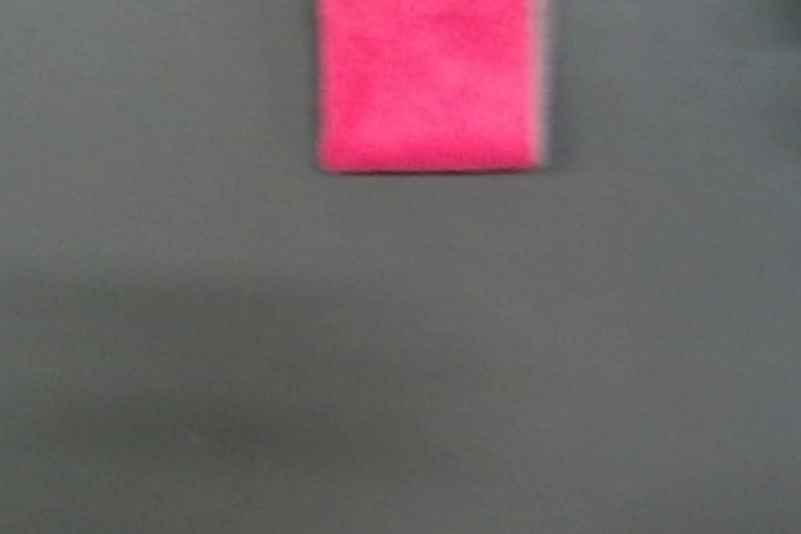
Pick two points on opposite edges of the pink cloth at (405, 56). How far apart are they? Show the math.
Actual span ≈ 12.0 cm
Opposite edges: (321, 56), (546, 56)
Span in pixels = 546 - 321 = 225 px
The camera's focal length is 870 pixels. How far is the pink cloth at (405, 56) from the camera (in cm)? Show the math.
Distance = focal length * actual span / span in pixels = 870 * 12.0 / 225 = 46.4 cm
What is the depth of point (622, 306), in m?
0.501
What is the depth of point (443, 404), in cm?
53.2
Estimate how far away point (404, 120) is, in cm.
47.5
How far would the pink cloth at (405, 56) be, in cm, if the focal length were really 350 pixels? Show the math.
Distance = focal length * actual span / span in pixels = 350 * 12.0 / 225 = 18.7 cm
